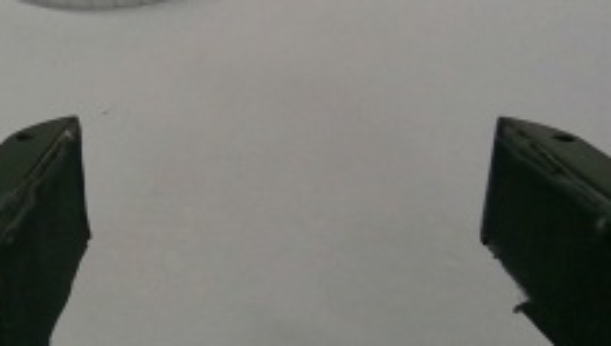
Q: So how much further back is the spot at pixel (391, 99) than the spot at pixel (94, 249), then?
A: roughly 1.1 in
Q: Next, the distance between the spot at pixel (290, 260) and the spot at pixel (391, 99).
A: roughly 2.6 in
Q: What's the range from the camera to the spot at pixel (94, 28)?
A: roughly 8.6 in
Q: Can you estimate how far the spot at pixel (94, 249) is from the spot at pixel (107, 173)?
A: roughly 1.0 in
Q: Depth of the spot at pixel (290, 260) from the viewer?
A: roughly 6.7 in
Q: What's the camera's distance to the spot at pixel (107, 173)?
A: roughly 7.2 in
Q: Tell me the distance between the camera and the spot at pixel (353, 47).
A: roughly 8.3 in
